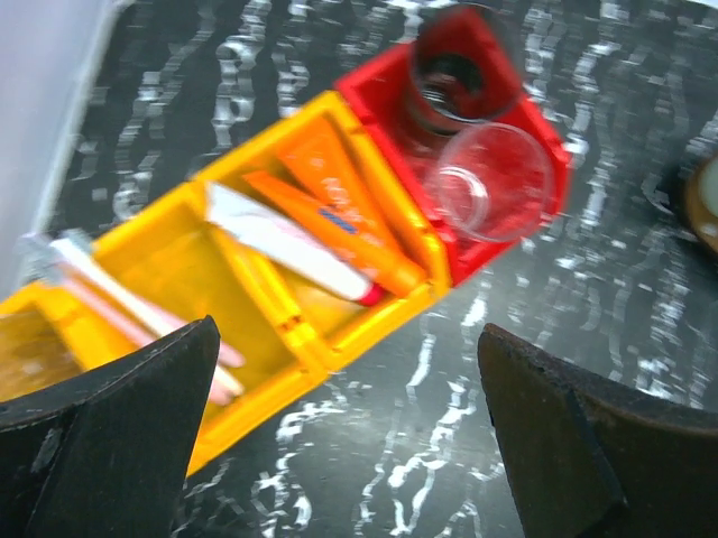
Operator: Estimate the real-world distance between pixel (377,379) and pixel (439,133). Report lengths in meters. Leave out the unit.
Robot: 0.212
Operator: From pixel (379,240), how far is pixel (261,219) (meters)? Leave out the unit.
Robot: 0.089
Operator: how far apart pixel (417,461) and pixel (502,343)
Report lengths in meters. Leave out the unit.
Robot: 0.309
Operator: Depth of pixel (570,26) from the viewer (meters)? Leave out the unit.
Robot: 0.414
Operator: Is the camera closer to pixel (379,240) than to pixel (502,343)? Answer yes or no.
Robot: no
